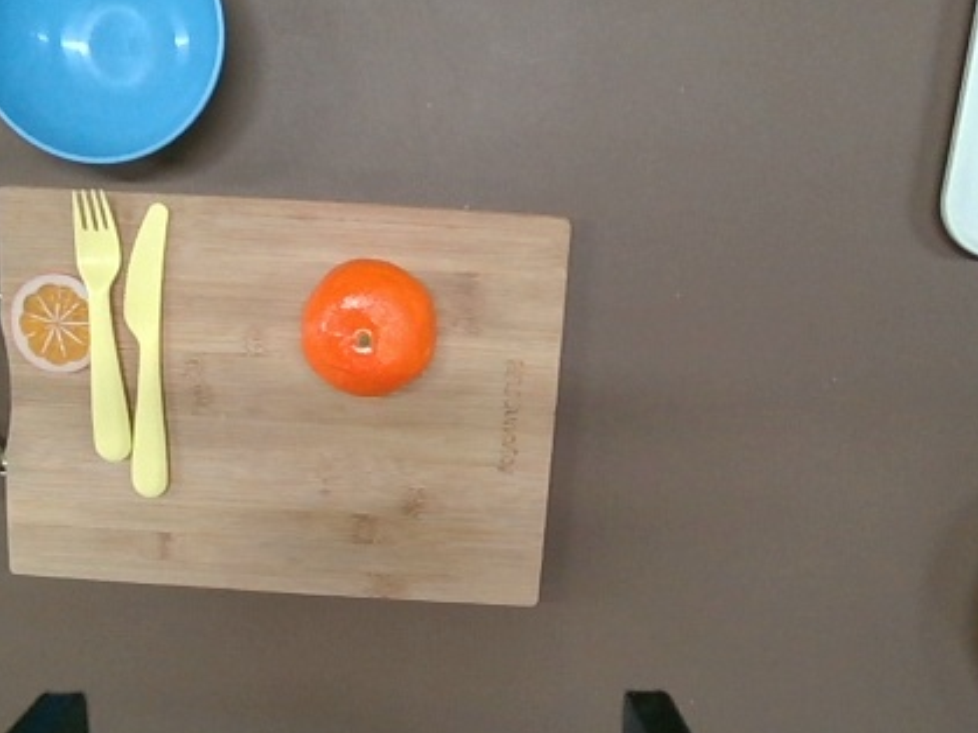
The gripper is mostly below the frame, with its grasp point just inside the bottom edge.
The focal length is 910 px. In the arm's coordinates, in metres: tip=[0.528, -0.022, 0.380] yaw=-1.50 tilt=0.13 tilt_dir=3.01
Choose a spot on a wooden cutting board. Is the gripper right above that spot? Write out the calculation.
Wooden cutting board: pixel (306, 489)
Where the gripper would land: (412, 355)
Gap right in the image ≈ -0.067 m
Gap up in the image ≈ -0.092 m
Image right, in the arm's axes = (cos(yaw), sin(yaw)) = (cos(-1.50), sin(-1.50)) = (0.071, -0.997)
Image up, in the arm's axes = (-sin(yaw), cos(yaw)) = (0.997, 0.071)
Move = gap right · image right + gap up · image up = -0.067 · (0.071, -0.997) + (-0.092) · (0.997, 0.071) = (-0.096, 0.060) m
New position = tip + move = (0.528, -0.022) + (-0.096, 0.060) = (0.432, 0.038) m
Distance to move = √((-0.096)² + 0.060²) = 0.113 m
Lined up (within 0.02 m)? 0.113 ≥ 0.02, so no
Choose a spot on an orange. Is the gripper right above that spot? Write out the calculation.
Orange: pixel (369, 330)
Where the gripper would land: (412, 355)
Gap right in the image ≈ -0.021 m
Gap up in the image ≈ 0.016 m
Image right, in the arm's axes = (cos(yaw), sin(yaw)) = (cos(-1.50), sin(-1.50)) = (0.071, -0.997)
Image up, in the arm's axes = (-sin(yaw), cos(yaw)) = (0.997, 0.071)
Move = gap right · image right + gap up · image up = -0.021 · (0.071, -0.997) + 0.016 · (0.997, 0.071) = (0.014, 0.022) m
New position = tip + move = (0.528, -0.022) + (0.014, 0.022) = (0.542, 0.000) m
Distance to move = √(0.014² + 0.022²) = 0.026 m
Lined up (within 0.02 m)? 0.026 ≥ 0.02, so no
